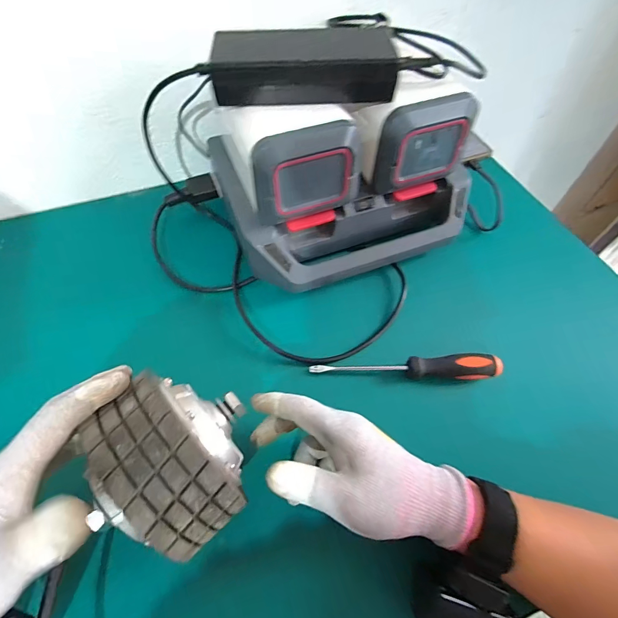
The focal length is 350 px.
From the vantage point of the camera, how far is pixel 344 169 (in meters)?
0.346

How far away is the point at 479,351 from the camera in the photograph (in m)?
0.613

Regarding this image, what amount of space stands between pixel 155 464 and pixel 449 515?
0.639 feet

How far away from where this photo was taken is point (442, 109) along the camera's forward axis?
13.77 inches

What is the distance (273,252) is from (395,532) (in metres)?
0.271

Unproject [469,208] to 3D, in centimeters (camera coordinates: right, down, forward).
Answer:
(22.3, -14.0, 48.2)

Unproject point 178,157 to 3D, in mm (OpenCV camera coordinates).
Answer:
(-191, -221, 508)

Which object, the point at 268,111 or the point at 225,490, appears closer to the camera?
the point at 225,490

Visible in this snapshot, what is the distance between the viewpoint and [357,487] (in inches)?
9.21

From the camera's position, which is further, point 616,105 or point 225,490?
point 616,105

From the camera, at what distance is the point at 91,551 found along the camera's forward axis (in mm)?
285

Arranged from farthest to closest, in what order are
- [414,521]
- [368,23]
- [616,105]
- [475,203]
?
[616,105]
[475,203]
[368,23]
[414,521]

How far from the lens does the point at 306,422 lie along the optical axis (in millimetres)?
268

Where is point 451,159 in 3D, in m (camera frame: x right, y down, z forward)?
(0.159, -0.167, 0.388)

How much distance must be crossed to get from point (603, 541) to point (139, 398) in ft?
1.107

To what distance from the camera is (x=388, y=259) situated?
0.436m

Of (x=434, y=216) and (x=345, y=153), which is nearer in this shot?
(x=345, y=153)

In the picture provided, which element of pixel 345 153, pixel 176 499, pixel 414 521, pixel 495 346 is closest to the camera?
pixel 176 499

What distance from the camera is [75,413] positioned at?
8.51 inches

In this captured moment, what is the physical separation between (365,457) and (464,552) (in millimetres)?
93

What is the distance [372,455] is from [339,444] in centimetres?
2.4

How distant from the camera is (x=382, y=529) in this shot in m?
0.229

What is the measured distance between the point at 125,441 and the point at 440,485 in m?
0.214
